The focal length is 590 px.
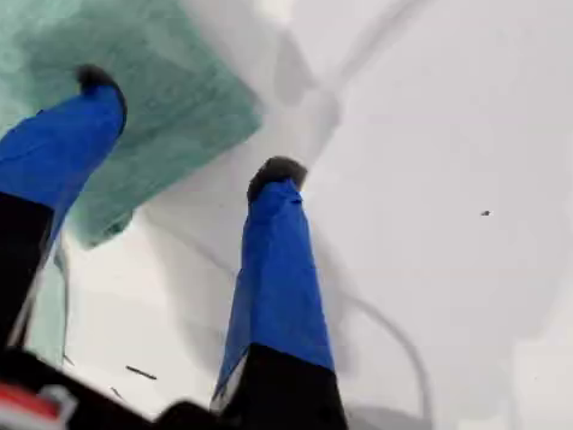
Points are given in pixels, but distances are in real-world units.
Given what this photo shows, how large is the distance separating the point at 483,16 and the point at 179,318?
17.8 centimetres

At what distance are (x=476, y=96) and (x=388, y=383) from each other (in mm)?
125

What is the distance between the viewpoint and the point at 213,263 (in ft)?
0.809

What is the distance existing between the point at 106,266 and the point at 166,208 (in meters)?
0.051

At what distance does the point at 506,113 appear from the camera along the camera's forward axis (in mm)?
177

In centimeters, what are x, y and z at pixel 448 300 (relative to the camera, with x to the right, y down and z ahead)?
(5.8, 3.1, 21.7)

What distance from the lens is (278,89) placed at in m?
0.191

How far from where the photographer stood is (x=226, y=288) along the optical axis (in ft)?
0.833

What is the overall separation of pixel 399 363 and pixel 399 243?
0.057m

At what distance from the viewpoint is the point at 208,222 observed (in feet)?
0.763

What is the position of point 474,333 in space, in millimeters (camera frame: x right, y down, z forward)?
(69, 44, 221)

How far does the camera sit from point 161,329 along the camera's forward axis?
27.6 centimetres

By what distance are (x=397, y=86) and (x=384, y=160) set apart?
25 millimetres

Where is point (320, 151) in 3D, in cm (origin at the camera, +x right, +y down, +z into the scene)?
(1.1, -2.1, 19.9)

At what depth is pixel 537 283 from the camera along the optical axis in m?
0.204

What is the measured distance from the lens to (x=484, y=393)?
0.235m

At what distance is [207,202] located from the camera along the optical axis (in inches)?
8.93

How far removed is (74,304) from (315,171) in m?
0.147
